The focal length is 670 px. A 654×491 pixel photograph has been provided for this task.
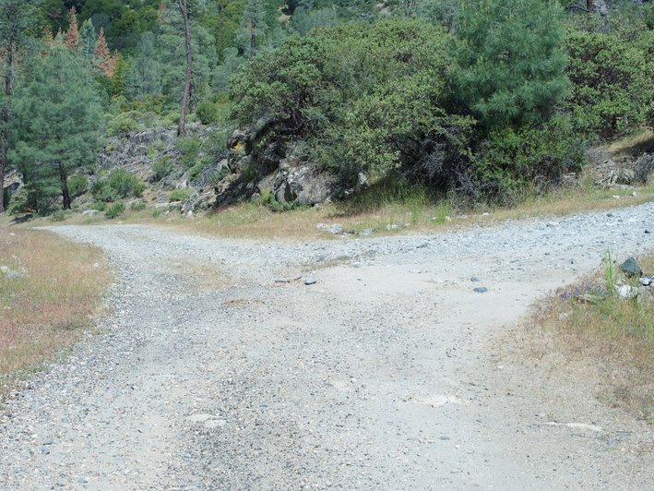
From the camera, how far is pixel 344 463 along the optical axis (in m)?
5.17

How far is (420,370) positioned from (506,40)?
1326cm

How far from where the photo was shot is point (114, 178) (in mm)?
40598

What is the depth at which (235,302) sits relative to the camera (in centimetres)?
1042

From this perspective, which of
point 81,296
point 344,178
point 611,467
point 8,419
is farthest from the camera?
point 344,178

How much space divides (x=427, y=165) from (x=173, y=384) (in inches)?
540

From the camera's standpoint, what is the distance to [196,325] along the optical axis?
9272 mm

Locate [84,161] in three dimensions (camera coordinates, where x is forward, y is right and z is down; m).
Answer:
(42.87, -15.44, -5.31)

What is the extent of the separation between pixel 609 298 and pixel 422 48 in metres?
19.1

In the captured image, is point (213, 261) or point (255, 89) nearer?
point (213, 261)

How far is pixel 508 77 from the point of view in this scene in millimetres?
17823

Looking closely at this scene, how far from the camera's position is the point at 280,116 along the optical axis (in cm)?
2597

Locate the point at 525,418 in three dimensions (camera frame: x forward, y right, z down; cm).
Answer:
(589, 174, 152)

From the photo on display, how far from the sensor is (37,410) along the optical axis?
6420 mm

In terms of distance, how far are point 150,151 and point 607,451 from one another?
147 ft

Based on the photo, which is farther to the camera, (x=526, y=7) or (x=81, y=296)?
(x=526, y=7)

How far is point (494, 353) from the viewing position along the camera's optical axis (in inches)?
295

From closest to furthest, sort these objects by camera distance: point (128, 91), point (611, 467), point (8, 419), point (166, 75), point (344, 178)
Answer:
point (611, 467)
point (8, 419)
point (344, 178)
point (166, 75)
point (128, 91)

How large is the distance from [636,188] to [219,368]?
553 inches

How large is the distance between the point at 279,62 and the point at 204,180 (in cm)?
1175

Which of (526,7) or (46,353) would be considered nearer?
(46,353)

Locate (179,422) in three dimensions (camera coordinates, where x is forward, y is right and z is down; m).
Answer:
(6.09, -1.34, 1.60)

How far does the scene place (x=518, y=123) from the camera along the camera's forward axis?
1865 cm
